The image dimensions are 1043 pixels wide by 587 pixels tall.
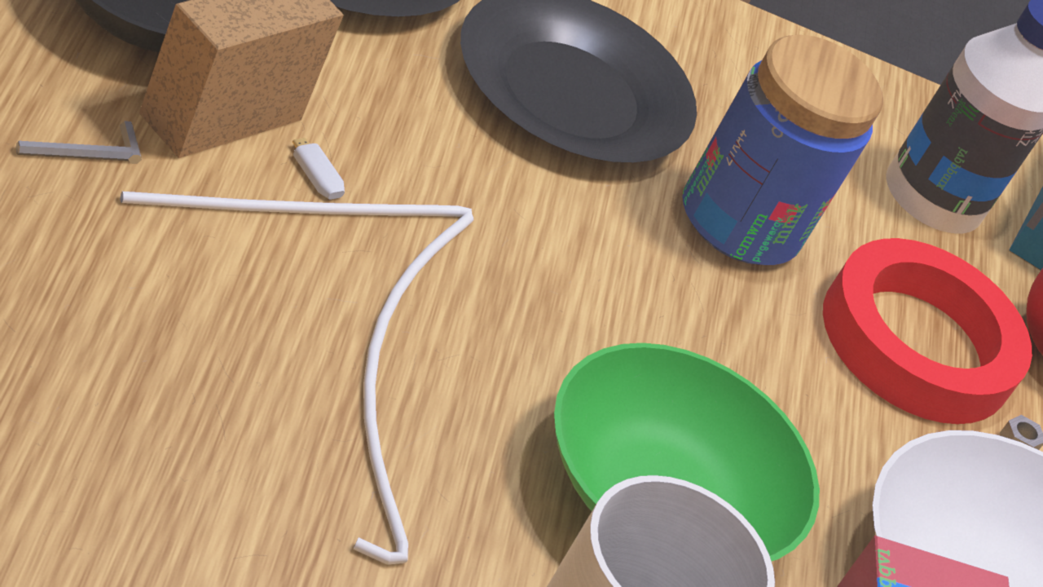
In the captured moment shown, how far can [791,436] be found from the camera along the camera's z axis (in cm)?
113.4

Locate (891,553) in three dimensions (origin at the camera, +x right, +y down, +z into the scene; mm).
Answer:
(158, 111, 1012)

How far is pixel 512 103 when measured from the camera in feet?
4.167

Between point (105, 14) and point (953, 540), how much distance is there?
1.616 ft

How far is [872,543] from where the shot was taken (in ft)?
3.336

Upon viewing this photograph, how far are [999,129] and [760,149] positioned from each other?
0.539 ft

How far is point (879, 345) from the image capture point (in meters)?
1.219

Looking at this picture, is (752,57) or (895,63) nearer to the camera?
(752,57)

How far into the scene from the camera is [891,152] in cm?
138.6

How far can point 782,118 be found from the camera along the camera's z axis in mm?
1202

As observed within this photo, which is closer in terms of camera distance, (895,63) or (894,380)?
(894,380)

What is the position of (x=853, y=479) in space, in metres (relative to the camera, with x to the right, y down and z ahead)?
(0.165, 0.093, 1.177)

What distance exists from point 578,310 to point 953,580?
26.3cm

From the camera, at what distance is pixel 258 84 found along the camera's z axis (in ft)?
3.807

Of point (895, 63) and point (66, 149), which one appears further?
point (895, 63)

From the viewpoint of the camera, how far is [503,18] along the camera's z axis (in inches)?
51.90

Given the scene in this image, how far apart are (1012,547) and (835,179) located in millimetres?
208
